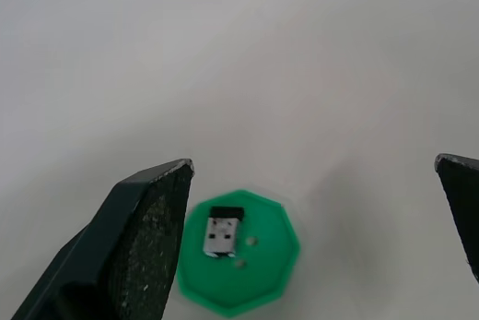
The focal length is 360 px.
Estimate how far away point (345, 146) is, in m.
0.180
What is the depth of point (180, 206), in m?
0.093
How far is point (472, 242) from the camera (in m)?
0.086
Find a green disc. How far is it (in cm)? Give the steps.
Location: (230, 285)
Edge pixels: (215, 311), (257, 195)
Apparent size = sqrt((257 - 215)**2 + (311 - 195)**2) = 123 px
Real size ~ 4.8 cm
Distance from the camera = focal length * real size / apparent size = 360 * 4.8 / 123 = 14.0 cm
